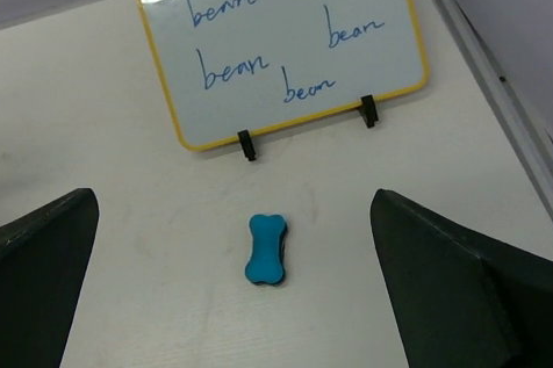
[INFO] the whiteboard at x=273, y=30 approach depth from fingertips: 33.9 centimeters
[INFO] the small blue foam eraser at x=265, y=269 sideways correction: 3.5 centimeters to the right
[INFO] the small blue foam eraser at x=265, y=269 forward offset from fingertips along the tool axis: 11.2 centimeters
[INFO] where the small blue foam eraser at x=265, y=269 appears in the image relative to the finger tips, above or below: below
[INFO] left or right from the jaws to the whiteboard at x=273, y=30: right
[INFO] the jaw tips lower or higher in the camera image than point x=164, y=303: higher
